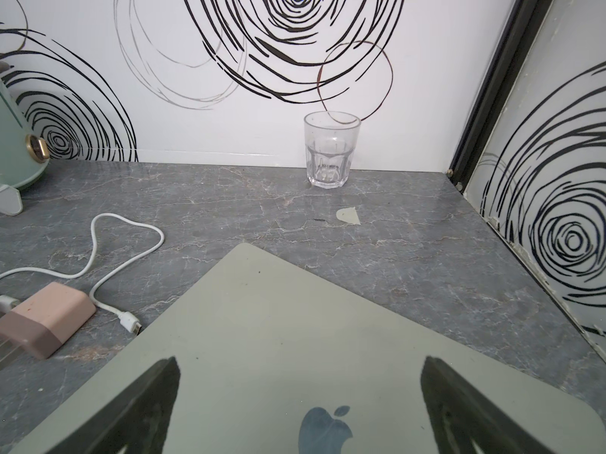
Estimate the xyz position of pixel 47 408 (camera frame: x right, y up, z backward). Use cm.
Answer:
(-17.3, -11.5, -17.1)

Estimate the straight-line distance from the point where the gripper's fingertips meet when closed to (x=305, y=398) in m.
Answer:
0.09

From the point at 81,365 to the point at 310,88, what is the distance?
1.421 feet

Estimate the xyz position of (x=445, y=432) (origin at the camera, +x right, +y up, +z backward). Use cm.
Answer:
(4.6, -6.2, -8.3)

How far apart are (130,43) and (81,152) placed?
9.00 inches

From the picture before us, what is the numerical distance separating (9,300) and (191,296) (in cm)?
15.5

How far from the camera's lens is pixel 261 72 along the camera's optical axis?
42.0cm

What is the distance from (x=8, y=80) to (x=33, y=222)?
0.31 m

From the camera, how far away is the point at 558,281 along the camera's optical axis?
311mm

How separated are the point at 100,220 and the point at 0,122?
0.573 ft

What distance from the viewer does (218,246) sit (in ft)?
0.98

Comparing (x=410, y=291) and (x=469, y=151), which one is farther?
(x=469, y=151)

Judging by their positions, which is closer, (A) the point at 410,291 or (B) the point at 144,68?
(A) the point at 410,291

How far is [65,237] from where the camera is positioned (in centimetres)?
30.0

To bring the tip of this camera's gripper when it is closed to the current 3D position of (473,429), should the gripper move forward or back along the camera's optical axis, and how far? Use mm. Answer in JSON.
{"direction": "back", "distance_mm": 26}

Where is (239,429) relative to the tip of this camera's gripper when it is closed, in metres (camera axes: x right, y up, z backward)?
(-0.039, -0.066, -0.061)

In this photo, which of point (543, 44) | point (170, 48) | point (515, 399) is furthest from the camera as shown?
point (170, 48)

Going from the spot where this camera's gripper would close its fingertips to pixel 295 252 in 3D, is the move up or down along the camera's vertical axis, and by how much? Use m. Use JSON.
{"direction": "up", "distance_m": 0.023}

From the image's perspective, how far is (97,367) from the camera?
193mm

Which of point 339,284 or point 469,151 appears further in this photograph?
point 469,151

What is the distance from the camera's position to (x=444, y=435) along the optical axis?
0.08 metres

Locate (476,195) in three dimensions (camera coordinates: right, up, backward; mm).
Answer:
(314, 54, -462)

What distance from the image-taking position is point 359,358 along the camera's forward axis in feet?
0.63

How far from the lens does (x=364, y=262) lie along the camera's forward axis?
28.6cm

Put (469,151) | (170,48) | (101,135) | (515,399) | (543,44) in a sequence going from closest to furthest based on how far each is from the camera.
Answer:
(515,399) → (543,44) → (170,48) → (469,151) → (101,135)

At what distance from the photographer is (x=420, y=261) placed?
0.955 ft

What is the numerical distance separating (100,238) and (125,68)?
294 millimetres
